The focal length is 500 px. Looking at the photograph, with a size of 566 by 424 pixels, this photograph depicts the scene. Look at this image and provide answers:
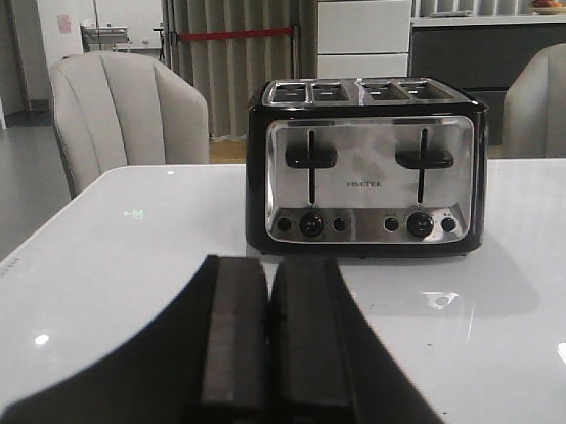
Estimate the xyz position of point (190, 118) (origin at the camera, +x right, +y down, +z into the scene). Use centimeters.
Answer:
(-29.7, -30.2, 159.5)

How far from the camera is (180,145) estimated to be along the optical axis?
64.37 inches

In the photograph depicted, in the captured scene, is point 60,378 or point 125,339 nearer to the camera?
point 60,378

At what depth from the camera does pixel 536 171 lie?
0.862 m

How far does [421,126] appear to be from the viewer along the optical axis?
51.1cm

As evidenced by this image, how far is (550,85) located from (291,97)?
1.340m

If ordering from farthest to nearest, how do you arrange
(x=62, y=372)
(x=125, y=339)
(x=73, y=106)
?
1. (x=73, y=106)
2. (x=125, y=339)
3. (x=62, y=372)

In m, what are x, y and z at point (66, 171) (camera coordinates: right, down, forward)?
(-0.623, -0.116, 1.430)

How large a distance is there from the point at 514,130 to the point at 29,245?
4.823 feet

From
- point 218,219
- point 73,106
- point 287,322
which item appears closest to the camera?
point 287,322

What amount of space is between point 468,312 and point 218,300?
42.9cm

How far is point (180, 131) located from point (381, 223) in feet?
3.901

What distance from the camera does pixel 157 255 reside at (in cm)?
59.7

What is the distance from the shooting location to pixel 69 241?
638mm

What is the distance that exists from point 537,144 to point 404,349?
145.4 centimetres

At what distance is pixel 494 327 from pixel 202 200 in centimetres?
45.3

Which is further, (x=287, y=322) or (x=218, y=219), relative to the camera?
(x=218, y=219)

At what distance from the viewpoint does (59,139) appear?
1383mm

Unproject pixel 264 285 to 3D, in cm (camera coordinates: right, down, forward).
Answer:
(-0.4, 1.5, 10.5)

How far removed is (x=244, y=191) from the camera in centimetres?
80.0

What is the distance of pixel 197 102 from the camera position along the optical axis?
1585mm

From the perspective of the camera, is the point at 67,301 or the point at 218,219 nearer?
the point at 67,301

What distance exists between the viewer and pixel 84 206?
752 millimetres
